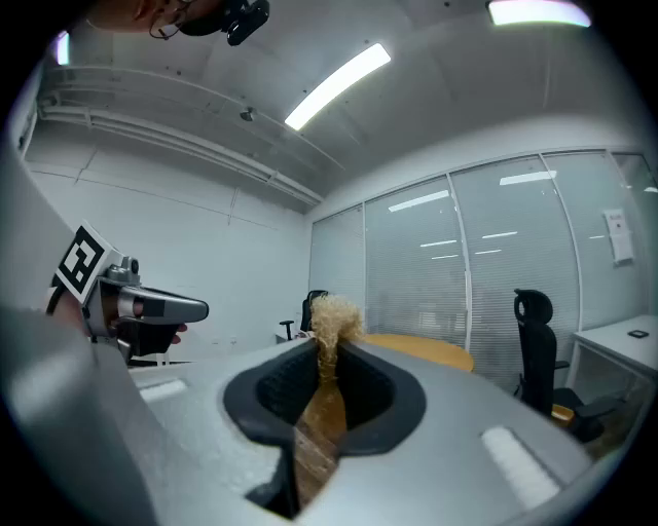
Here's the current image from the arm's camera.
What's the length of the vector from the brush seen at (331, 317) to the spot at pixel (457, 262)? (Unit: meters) ~1.644 m
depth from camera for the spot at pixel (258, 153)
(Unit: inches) ~90.7 in
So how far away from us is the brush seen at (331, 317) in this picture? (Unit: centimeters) ~10.2 cm
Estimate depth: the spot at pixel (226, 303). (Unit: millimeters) ~1908 mm
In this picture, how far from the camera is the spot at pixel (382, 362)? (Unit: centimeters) ~7.1 cm
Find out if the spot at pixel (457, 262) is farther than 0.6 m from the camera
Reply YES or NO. YES
